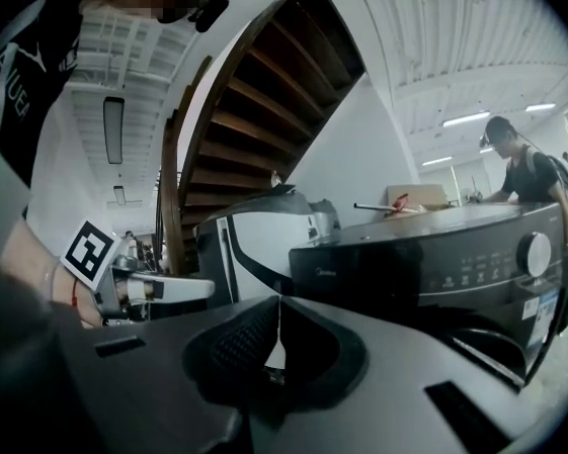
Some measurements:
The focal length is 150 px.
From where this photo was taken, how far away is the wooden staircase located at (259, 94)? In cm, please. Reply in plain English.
From the lens, the wooden staircase located at (259, 94) is about 100 centimetres away.
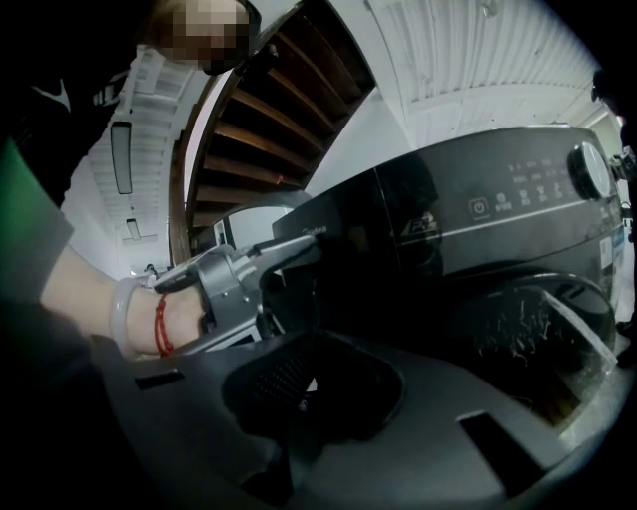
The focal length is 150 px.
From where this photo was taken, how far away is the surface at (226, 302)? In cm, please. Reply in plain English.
From the lens, the surface at (226, 302) is about 10 centimetres away.
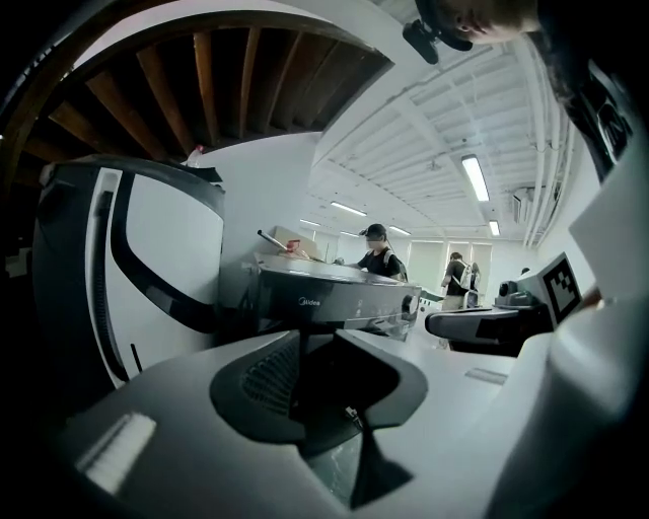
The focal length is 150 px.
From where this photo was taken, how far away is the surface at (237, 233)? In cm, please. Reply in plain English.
From the lens, the surface at (237, 233) is about 154 centimetres away.
